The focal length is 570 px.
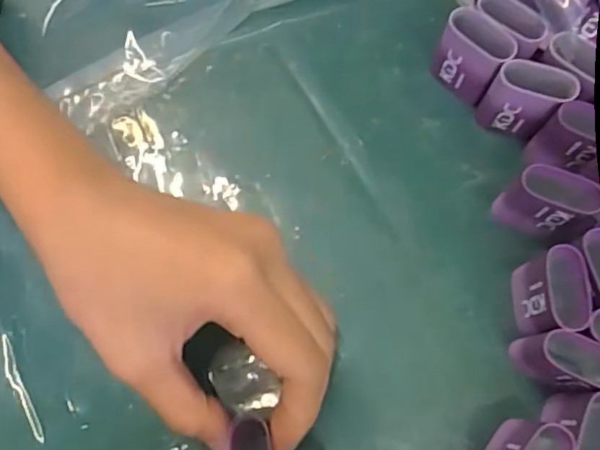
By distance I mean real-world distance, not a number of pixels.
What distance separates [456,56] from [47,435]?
257 mm

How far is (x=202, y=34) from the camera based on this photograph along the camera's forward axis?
28.8 centimetres

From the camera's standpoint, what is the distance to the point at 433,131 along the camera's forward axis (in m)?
0.30

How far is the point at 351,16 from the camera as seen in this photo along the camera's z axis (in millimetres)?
305

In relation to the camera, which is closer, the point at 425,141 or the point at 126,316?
the point at 126,316

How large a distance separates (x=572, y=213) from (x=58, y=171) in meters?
0.21

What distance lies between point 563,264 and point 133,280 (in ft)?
0.56

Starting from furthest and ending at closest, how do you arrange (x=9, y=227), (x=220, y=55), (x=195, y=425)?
(x=220, y=55), (x=9, y=227), (x=195, y=425)

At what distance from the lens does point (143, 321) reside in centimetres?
19.2

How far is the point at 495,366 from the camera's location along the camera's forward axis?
0.889ft

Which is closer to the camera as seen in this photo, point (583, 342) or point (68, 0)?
point (583, 342)

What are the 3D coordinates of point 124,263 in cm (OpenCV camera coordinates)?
(-6.0, 1.3, 19.3)

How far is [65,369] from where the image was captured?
25.7 centimetres

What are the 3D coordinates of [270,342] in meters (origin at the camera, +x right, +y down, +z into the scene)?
(-0.010, 0.040, 0.191)

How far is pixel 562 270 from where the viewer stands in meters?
0.23

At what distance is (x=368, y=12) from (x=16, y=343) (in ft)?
0.79

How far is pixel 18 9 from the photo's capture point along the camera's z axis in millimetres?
310

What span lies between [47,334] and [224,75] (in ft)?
0.52

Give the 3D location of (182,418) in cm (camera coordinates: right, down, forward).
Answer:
(-4.4, 7.2, 21.1)

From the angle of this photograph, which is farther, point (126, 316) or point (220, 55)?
point (220, 55)

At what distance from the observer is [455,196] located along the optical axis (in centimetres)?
29.1

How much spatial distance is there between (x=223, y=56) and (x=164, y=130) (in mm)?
51

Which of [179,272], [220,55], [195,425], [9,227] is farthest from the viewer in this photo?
[220,55]
